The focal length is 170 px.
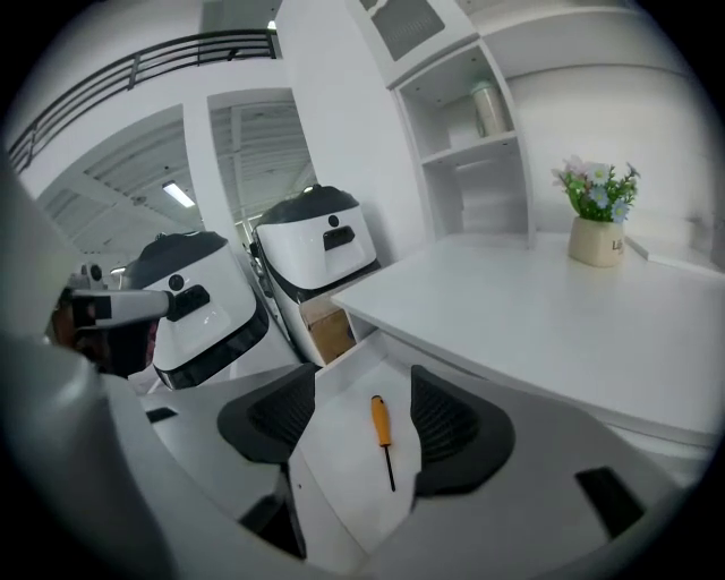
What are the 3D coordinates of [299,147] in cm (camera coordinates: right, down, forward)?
(-122.7, -266.7, 265.0)

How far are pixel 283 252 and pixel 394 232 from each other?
0.59m

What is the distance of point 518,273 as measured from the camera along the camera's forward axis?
0.732 feet

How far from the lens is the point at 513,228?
0.46 meters

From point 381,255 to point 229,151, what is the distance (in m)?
2.69

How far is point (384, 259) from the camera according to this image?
1093 millimetres

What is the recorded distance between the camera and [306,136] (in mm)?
1185

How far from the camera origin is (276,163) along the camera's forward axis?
2955 millimetres

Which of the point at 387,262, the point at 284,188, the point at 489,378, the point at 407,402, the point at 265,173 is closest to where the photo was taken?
the point at 489,378

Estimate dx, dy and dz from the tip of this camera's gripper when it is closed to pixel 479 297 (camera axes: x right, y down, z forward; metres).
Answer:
(0.164, -0.038, 0.099)

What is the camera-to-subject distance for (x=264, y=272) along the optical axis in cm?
83.8

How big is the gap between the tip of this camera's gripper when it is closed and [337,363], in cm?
26.3

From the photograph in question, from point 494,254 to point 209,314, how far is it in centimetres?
86.3

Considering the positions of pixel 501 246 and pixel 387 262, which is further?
pixel 387 262

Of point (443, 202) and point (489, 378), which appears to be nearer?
point (489, 378)

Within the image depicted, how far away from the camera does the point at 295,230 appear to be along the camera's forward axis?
2.096ft

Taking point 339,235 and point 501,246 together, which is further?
point 339,235

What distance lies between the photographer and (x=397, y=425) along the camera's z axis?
0.26 m

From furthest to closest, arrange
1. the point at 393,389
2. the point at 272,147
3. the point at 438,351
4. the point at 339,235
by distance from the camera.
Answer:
the point at 272,147
the point at 339,235
the point at 393,389
the point at 438,351

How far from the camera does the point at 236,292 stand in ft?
1.89

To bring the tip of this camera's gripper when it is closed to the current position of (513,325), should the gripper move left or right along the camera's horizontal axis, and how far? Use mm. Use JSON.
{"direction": "right", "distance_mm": 164}

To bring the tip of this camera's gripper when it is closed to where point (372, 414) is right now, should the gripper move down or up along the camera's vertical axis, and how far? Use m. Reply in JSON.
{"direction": "down", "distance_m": 0.193}

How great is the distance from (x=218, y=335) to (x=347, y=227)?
0.69 m

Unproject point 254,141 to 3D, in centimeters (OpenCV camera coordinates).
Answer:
(-169.2, -225.8, 190.3)

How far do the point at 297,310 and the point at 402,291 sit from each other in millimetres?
588

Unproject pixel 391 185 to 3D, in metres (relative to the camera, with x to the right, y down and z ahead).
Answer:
(0.141, -0.514, 0.790)

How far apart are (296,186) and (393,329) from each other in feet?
18.10
